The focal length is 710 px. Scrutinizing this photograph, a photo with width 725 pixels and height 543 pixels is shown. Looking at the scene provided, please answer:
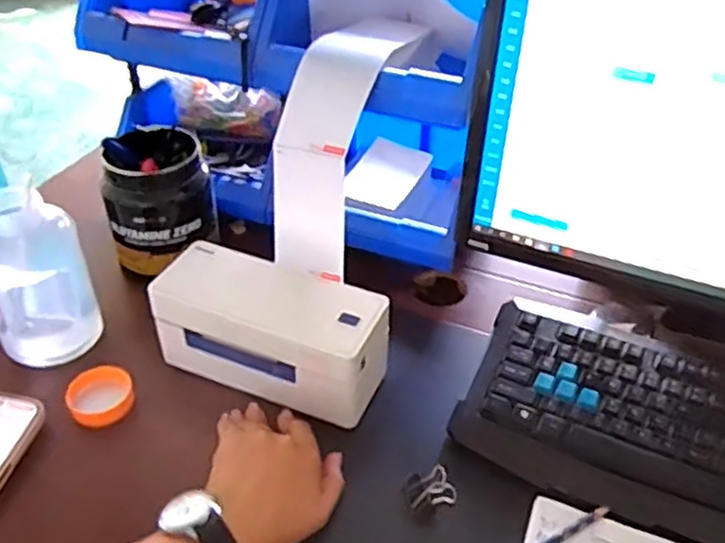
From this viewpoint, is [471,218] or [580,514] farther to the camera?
[471,218]

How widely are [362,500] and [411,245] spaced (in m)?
0.273

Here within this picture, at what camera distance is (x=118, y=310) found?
820 millimetres

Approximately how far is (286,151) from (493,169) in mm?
197

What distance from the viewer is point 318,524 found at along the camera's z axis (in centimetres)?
53.9

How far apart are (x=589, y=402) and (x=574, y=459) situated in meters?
0.055

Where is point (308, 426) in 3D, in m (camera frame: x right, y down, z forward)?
(-0.046, 0.130, 0.596)

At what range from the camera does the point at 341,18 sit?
31.25 inches

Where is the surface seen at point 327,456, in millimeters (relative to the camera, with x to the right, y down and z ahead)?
(-28, 150, 576)

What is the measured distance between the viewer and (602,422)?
59.8cm

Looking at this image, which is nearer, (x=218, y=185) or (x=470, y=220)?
(x=470, y=220)

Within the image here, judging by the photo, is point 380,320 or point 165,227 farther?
point 165,227

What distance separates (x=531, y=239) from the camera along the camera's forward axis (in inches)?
25.89

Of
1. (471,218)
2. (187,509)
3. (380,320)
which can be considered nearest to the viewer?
(187,509)

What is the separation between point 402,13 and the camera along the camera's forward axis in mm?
835

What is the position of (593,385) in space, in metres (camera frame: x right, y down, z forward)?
(0.202, 0.099, 0.621)

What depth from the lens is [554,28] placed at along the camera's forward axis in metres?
0.564

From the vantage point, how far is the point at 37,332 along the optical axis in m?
0.673

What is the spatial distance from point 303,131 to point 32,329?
319 millimetres

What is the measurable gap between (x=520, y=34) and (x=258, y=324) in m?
0.327

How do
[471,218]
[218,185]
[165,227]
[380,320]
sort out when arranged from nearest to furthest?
[380,320] → [471,218] → [165,227] → [218,185]

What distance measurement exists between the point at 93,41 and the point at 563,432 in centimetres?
63.0

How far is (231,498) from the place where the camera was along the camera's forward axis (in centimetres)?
50.3
